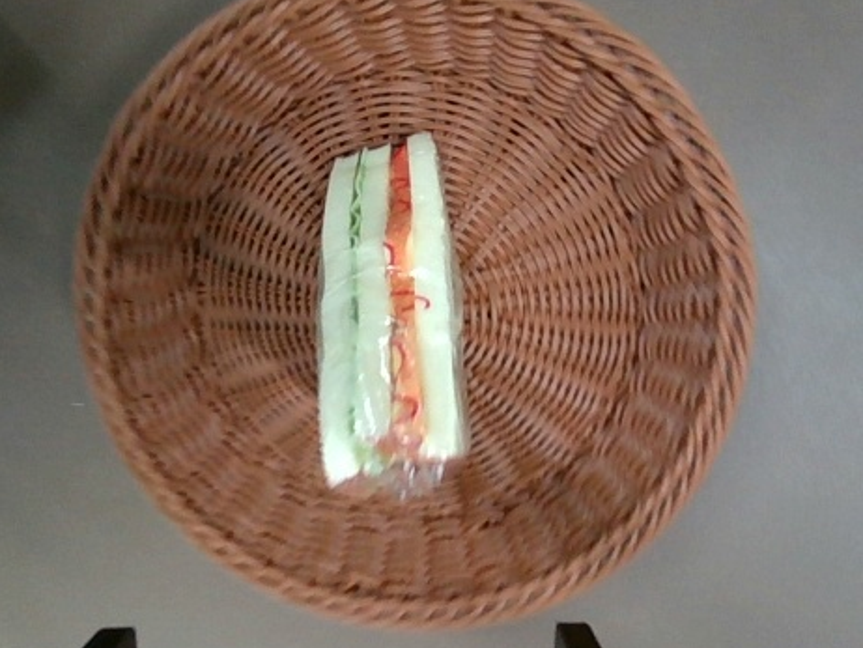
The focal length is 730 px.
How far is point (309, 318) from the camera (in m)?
0.349
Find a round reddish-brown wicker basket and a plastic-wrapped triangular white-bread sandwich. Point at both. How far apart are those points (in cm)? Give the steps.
Round reddish-brown wicker basket: at (632, 232), depth ≈ 33.7 cm
Plastic-wrapped triangular white-bread sandwich: at (389, 316), depth ≈ 26.6 cm
Gap across the image ≈ 11.5 cm
Depth gap = 33.7 - 26.6 = 7.1 cm
Total distance = √(gap across the image² + depth gap²) = √(11.5² + 7.1²) = 13.5 cm
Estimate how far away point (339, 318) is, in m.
0.273
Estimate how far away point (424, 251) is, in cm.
28.0
